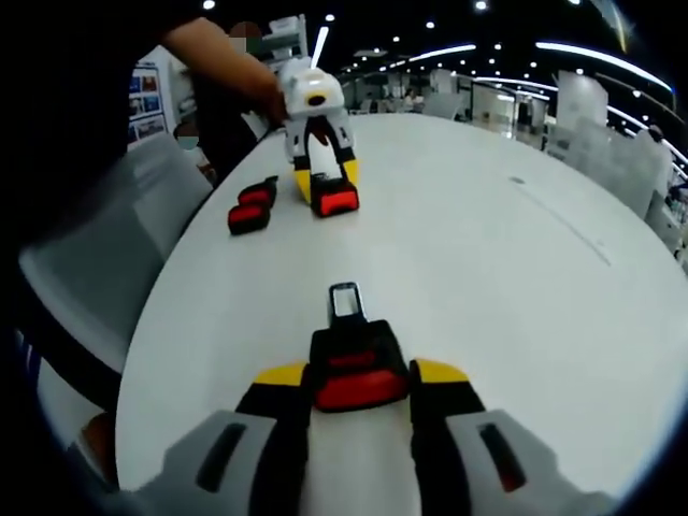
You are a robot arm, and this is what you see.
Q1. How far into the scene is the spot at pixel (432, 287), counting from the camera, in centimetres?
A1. Depth: 17.4 centimetres.

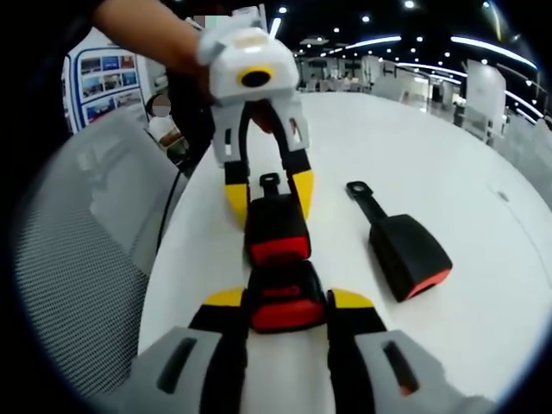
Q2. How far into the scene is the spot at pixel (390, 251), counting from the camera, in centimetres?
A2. Depth: 11.7 centimetres.

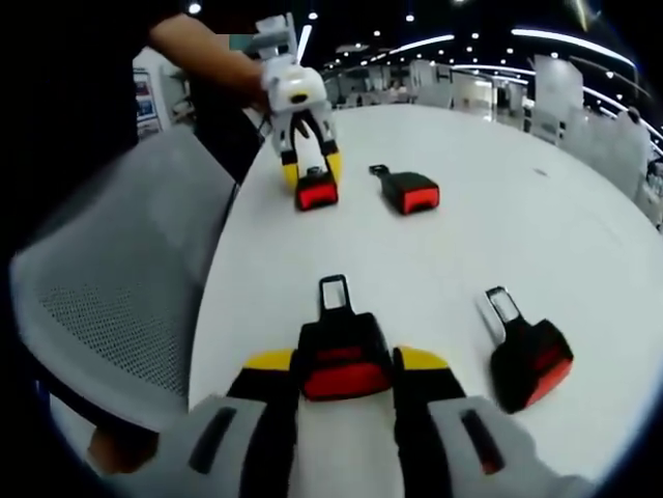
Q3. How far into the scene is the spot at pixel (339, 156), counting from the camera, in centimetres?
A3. Depth: 29.1 centimetres.

